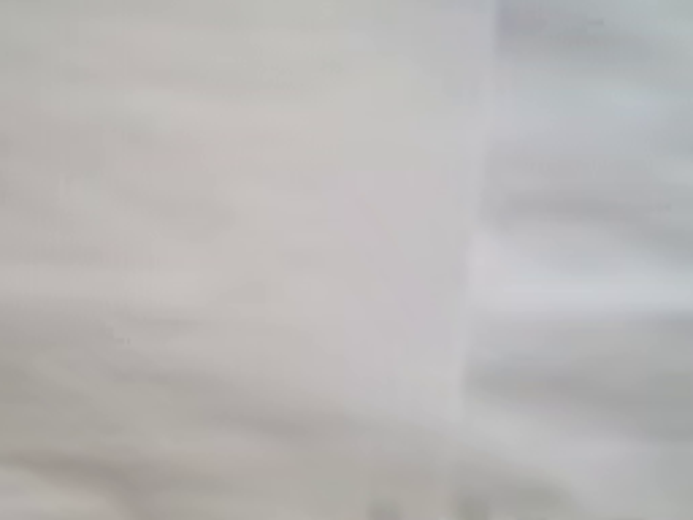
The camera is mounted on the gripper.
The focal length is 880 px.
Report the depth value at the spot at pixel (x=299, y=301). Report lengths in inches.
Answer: Approximately 25.2 in
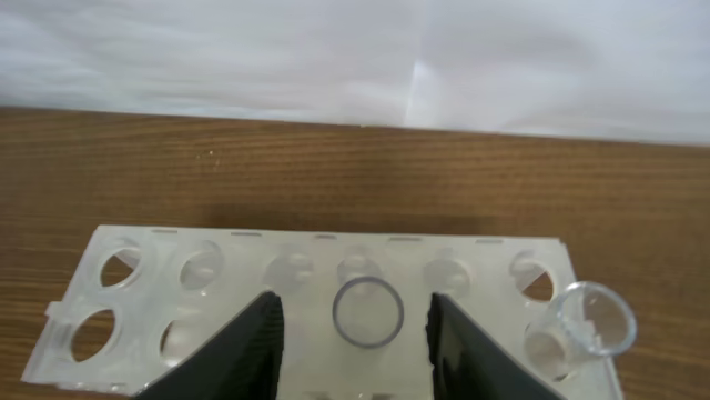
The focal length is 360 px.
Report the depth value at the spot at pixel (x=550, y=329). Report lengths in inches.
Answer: Approximately 4.6 in
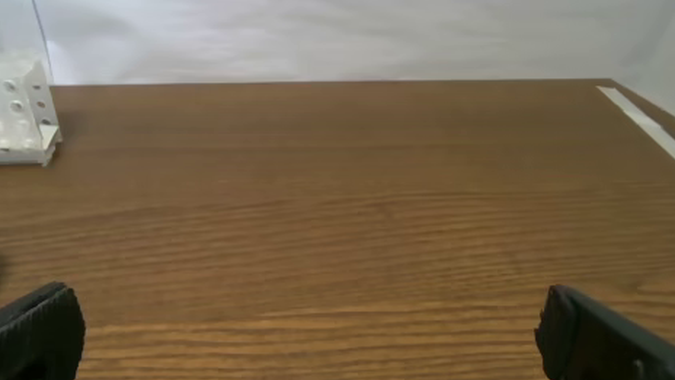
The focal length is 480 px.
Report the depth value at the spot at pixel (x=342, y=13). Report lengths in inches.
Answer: Approximately 22.9 in
